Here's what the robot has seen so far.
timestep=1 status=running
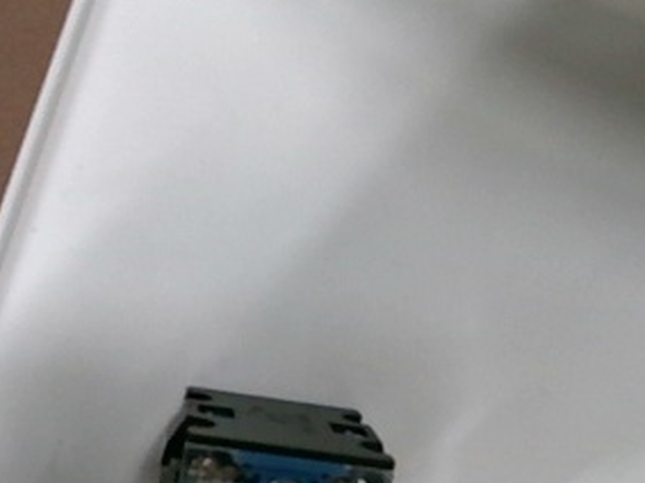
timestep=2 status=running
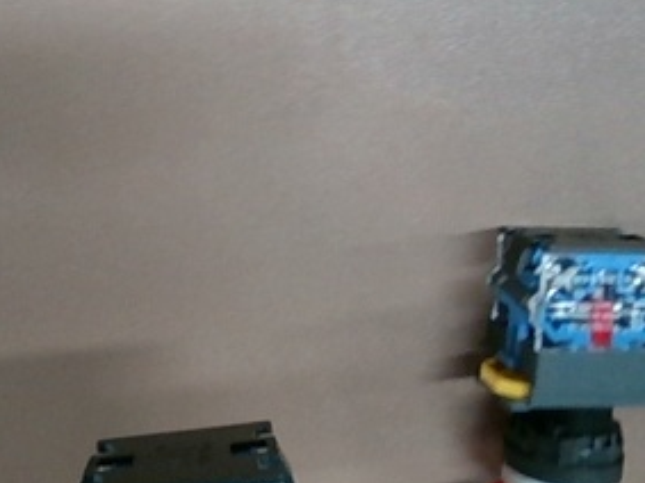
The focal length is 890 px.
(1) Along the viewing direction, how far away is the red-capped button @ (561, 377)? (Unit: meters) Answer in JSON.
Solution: {"estimate_m": 0.208}
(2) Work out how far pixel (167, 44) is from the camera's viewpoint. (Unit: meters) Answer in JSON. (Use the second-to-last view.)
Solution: {"estimate_m": 0.148}
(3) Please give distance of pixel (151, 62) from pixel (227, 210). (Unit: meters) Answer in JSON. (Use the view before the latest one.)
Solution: {"estimate_m": 0.029}
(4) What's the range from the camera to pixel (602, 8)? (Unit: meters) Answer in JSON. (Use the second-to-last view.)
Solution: {"estimate_m": 0.159}
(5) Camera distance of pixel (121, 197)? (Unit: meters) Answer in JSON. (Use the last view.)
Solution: {"estimate_m": 0.207}
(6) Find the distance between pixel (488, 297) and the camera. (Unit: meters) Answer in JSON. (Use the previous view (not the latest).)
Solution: {"estimate_m": 0.166}
